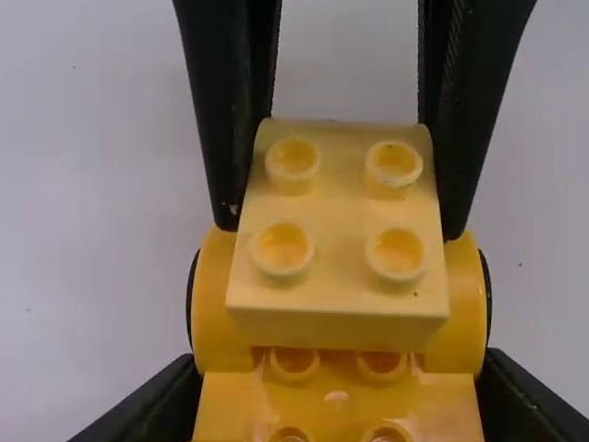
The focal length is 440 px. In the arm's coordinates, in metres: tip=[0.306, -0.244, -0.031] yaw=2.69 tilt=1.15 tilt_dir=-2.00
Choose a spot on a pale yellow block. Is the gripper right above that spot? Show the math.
Pale yellow block: pixel (335, 240)
Spot straight below the gripper: (341, 376)
Gap right in the picture ≈ 0.002 m
Gap up in the picture ≈ 0.008 m
Picture right, in the arm's axes = (cos(yaw), sin(yaw)) = (cos(2.69), sin(2.69)) = (-0.900, 0.436)
Picture up, in the arm's axes = (-sin(yaw), cos(yaw)) = (-0.436, -0.900)
Move = gap right × picture right + gap up × picture up = 0.002 × (-0.900, 0.436) + 0.008 × (-0.436, -0.900) = (-0.005, -0.006) m
Goal = tip + move = (0.306, -0.244) + (-0.005, -0.006) = (0.301, -0.250) m
Length of the move = √((-0.005)² + (-0.006)²) = 0.008 m
Lined up (within 0.02 m)? 0.008 < 0.02, so yes
